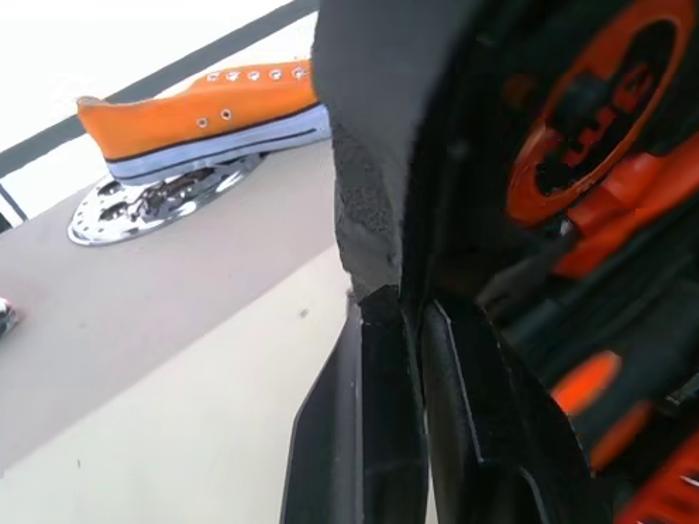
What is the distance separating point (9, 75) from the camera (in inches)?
26.29

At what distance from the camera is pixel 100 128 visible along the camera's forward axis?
0.426m

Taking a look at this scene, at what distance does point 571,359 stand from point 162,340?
0.221 m

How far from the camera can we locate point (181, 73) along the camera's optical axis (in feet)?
2.499

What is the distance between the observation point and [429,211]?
78mm

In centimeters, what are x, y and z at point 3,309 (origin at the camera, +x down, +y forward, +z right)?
(3.1, 36.9, -22.8)

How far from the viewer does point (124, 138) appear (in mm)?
429

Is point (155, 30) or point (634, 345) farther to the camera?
point (155, 30)

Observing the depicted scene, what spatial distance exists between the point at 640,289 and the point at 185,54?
28.85 inches

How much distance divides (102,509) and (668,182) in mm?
232

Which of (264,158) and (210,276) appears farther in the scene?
(264,158)

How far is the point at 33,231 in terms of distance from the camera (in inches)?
20.85

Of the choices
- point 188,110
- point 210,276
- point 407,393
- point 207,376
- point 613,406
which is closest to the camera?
point 407,393

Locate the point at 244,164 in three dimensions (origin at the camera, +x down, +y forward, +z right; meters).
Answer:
(-0.076, 0.437, -0.081)

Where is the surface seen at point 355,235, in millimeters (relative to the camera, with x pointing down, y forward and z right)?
(-5, 108, 1)

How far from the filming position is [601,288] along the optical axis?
153 millimetres

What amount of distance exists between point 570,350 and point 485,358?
0.085 meters

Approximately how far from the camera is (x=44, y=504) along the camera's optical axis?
0.232 meters

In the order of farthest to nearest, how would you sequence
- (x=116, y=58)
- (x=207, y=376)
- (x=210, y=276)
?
(x=116, y=58) → (x=210, y=276) → (x=207, y=376)

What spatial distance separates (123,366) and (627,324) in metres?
0.246

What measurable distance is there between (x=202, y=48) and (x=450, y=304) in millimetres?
774

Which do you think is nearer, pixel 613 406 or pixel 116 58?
pixel 613 406

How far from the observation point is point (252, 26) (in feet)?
2.581
